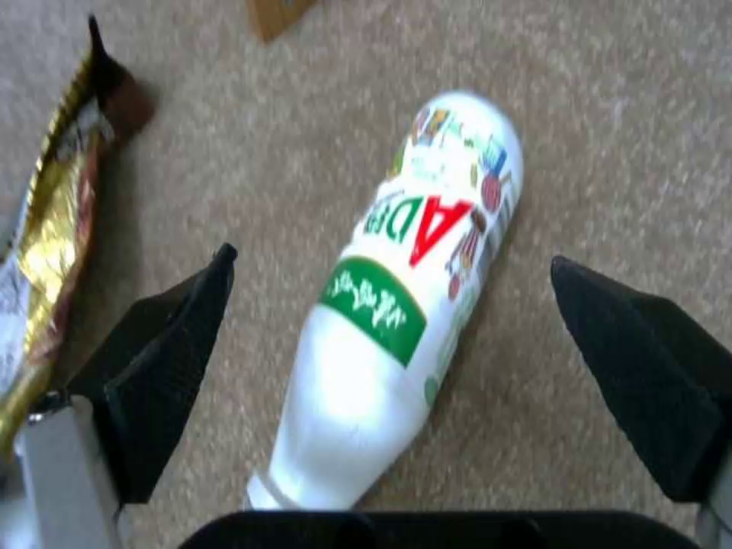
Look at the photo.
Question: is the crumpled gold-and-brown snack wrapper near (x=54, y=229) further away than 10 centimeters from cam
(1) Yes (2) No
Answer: (1)

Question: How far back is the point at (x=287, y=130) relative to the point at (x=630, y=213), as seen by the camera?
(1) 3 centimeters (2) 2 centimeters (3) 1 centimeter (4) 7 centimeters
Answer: (1)

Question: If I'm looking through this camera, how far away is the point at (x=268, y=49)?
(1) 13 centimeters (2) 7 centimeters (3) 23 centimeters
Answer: (3)

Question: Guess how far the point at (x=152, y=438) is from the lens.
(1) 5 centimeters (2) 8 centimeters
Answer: (2)

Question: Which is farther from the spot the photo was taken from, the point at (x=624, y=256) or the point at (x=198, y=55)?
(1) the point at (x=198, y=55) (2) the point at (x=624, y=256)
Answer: (1)

